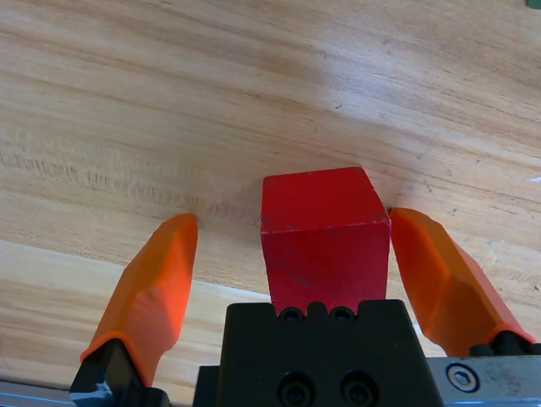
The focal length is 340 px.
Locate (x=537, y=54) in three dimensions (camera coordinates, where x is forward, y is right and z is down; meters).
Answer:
(0.115, 0.091, -0.051)

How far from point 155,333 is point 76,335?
12.6 cm

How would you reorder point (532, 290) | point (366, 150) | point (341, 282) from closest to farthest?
point (341, 282)
point (366, 150)
point (532, 290)

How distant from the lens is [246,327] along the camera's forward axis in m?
0.075

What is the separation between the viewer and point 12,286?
0.567 ft

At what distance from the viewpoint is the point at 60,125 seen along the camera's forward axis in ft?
0.426

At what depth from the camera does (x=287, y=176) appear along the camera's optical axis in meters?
0.137

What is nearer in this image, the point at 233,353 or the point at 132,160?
the point at 233,353

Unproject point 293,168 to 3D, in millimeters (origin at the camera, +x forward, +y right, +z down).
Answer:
(138, 9, -14)

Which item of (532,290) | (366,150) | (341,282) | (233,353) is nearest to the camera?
(233,353)

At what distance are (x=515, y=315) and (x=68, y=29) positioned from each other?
239mm

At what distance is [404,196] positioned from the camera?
0.143 metres

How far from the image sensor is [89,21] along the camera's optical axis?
11.2 cm

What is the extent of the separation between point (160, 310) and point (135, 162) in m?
0.065

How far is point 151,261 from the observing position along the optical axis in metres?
0.105

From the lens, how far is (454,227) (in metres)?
0.151

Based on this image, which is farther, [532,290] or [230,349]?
[532,290]

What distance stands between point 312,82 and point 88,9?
0.077 meters

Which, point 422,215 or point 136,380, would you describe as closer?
point 136,380

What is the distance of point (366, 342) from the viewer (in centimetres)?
7.0

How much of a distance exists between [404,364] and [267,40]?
0.335ft

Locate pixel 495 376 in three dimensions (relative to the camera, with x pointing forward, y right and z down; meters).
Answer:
(0.069, 0.046, 0.035)

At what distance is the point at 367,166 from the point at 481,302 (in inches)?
2.58
